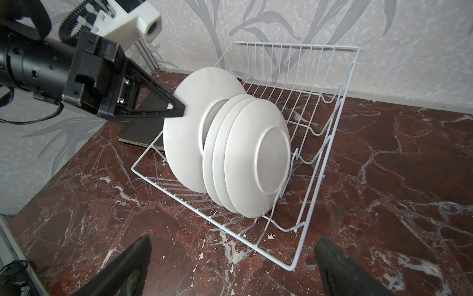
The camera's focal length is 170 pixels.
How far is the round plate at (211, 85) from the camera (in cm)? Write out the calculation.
Physical size ≈ 17.4 cm
Opposite edges: (176, 177), (219, 68)
Size in pixels = √((219 - 176)² + (177 - 68)²) = 117 px
Distance = focal length · physical size / size in pixels = 170 · 17.4 / 117 = 25.3 cm
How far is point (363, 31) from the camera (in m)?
0.376
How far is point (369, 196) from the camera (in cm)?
32.3
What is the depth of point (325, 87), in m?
0.504
